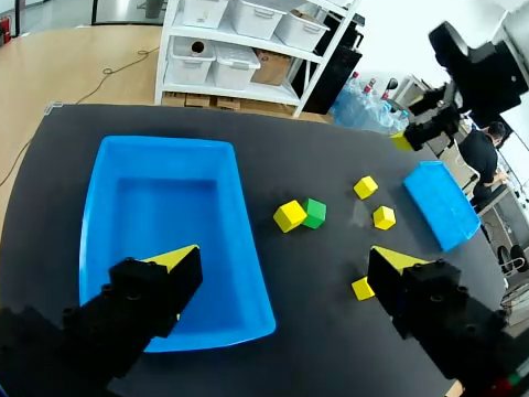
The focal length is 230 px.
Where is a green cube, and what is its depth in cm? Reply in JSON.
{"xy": [315, 210], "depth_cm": 33.4}
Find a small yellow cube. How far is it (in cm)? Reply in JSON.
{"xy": [385, 217], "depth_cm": 38.2}
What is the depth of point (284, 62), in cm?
163.1
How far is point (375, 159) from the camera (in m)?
0.558
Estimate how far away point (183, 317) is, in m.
0.193
